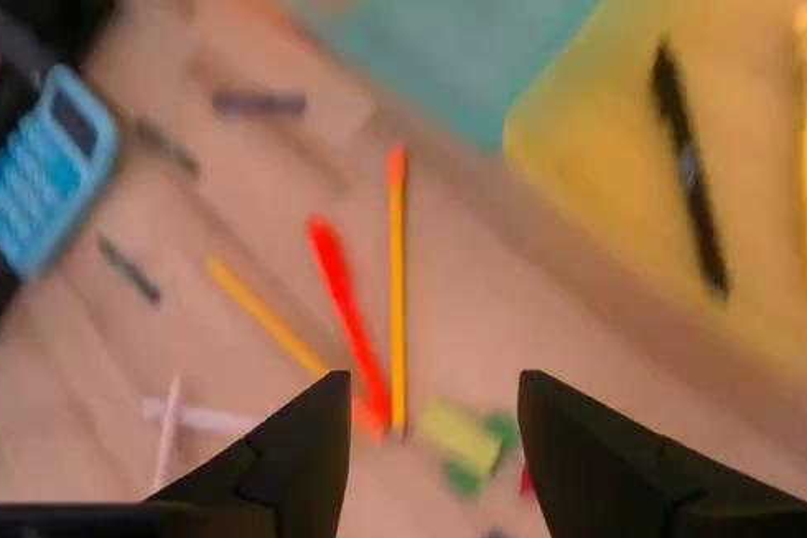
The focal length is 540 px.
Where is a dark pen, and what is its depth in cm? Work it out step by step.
Position in the image: (669, 99)
Endpoints: (657, 51), (723, 299)
Size in the image = sqrt((723 - 657)^2 + (299 - 51)^2) = 257 px
Real size ≈ 13.4 cm
Distance from the camera = focal length * real size / size in the image = 540 * 13.4 / 257 = 28.2 cm
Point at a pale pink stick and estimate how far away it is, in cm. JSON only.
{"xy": [172, 417], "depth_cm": 37.5}
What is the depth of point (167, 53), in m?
0.447
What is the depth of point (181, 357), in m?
0.383
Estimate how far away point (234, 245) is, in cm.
38.1
